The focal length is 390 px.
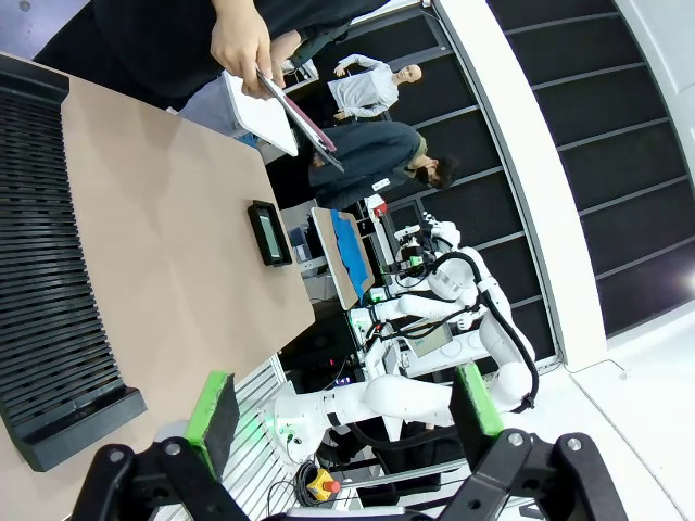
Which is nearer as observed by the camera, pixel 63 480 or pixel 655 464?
pixel 63 480

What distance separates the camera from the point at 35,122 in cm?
37.0

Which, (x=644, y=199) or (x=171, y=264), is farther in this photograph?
(x=644, y=199)

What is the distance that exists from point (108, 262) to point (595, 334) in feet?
16.94

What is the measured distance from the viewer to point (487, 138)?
4.57 meters

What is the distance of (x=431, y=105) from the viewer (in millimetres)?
4648

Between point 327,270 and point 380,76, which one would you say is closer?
point 327,270

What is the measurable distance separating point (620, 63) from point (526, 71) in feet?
4.77

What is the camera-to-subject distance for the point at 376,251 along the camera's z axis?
424.8cm

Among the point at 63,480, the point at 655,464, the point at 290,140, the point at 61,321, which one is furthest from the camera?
the point at 655,464

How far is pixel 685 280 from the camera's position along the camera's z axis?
4.02 meters

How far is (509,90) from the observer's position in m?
4.14

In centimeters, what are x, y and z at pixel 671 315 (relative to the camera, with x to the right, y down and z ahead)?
(447.0, 67.3, 406.6)

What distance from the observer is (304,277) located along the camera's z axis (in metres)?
2.27

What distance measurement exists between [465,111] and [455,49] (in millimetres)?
867

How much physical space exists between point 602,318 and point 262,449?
471.9 cm

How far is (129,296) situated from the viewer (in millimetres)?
519

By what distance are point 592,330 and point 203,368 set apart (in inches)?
194.38

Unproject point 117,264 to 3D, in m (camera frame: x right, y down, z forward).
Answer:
(-0.337, -0.003, 0.512)

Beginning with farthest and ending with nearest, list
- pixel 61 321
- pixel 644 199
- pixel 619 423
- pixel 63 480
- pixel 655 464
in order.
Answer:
pixel 644 199, pixel 619 423, pixel 655 464, pixel 61 321, pixel 63 480

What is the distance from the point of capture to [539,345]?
481.9 cm

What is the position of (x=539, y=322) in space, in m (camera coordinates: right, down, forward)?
(2.555, 0.751, 4.777)

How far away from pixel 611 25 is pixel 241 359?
5.96 meters
